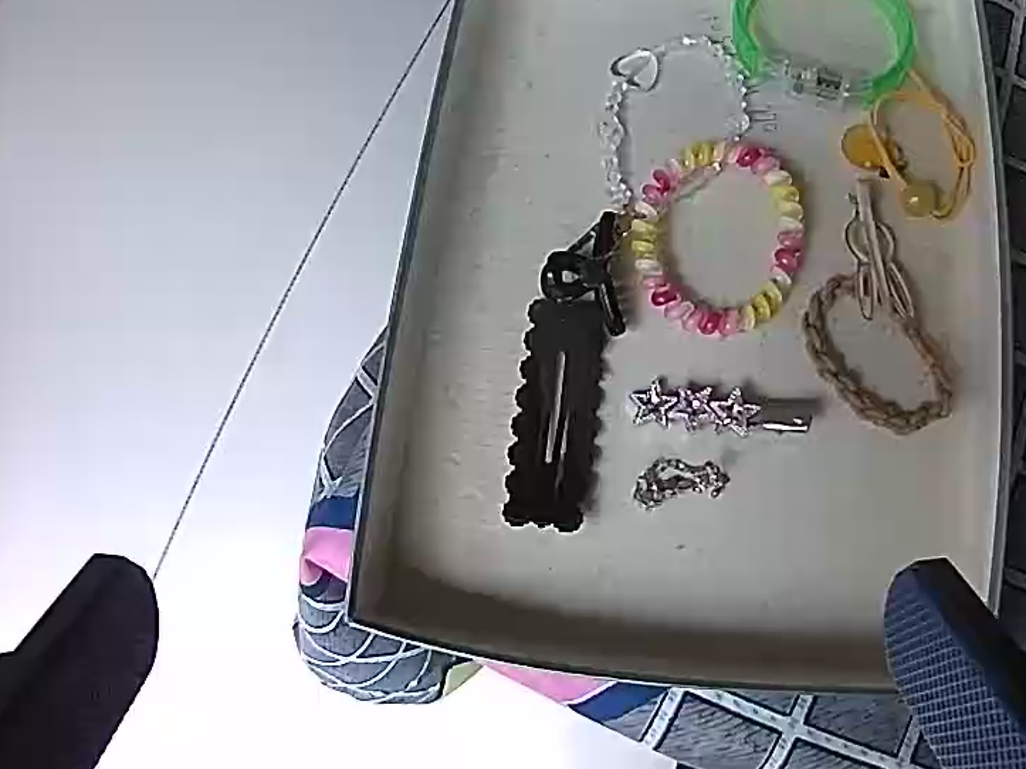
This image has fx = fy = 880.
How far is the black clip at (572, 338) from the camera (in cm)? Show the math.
Real size ≈ 10.8 cm
Endpoints: (544, 528), (589, 227)
Apparent size = √((589 - 544)² + (528 - 227)²) = 304 px
Distance from the camera = focal length · real size / apparent size = 880 · 10.8 / 304 = 31.3 cm
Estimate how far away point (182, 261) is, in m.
0.969
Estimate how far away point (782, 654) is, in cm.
26.9
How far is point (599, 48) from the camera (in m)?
0.343
